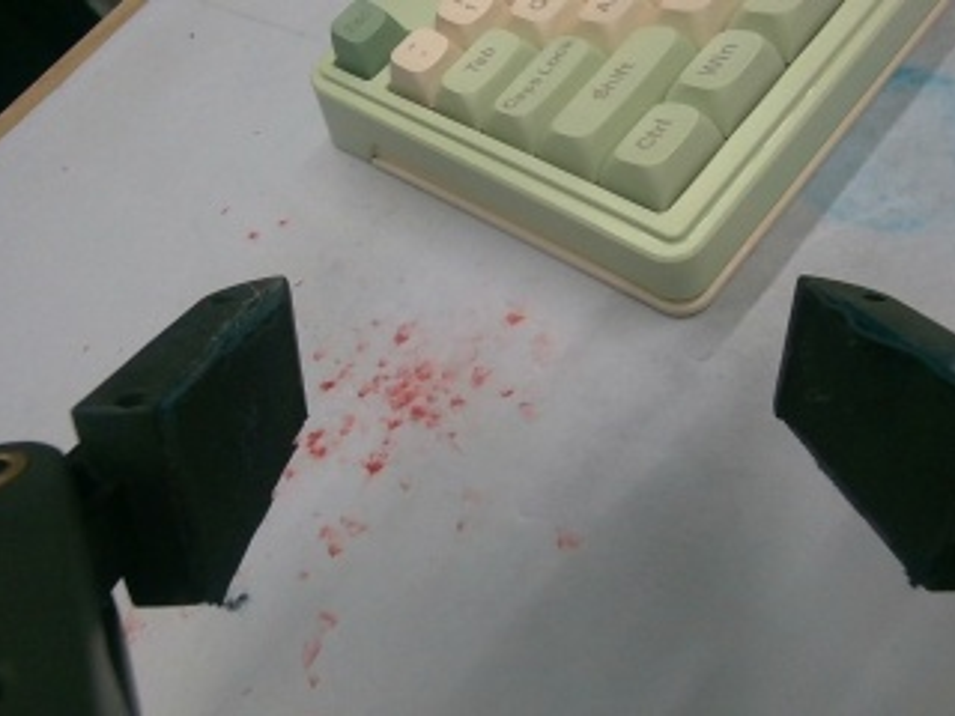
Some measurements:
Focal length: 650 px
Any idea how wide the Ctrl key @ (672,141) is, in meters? 0.022m.
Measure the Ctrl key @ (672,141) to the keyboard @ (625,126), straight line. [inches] 0.6in.
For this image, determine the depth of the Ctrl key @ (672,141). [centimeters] 13.5cm.
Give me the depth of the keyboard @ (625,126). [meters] 0.145m.
